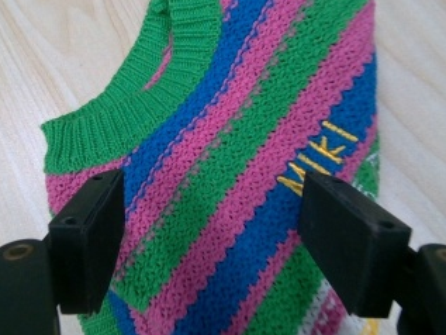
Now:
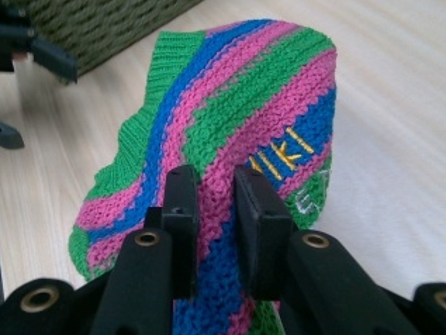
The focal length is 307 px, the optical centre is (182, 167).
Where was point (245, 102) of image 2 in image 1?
moved
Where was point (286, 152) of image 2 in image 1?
moved
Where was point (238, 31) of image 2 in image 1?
moved
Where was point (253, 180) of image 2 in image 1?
on the gripper
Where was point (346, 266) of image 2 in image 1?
on the gripper
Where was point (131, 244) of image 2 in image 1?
on the gripper
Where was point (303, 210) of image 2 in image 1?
moved
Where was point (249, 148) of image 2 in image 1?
moved
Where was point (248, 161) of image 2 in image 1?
moved
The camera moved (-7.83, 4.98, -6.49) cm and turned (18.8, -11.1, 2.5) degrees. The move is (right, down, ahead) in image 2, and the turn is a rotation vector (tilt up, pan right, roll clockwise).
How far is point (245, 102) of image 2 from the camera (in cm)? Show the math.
Match in image 1: it moved, so can't triangulate
Estimated depth: about 9.7 cm
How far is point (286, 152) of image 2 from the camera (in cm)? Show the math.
Match in image 1: it moved, so can't triangulate
Estimated depth: about 9.4 cm
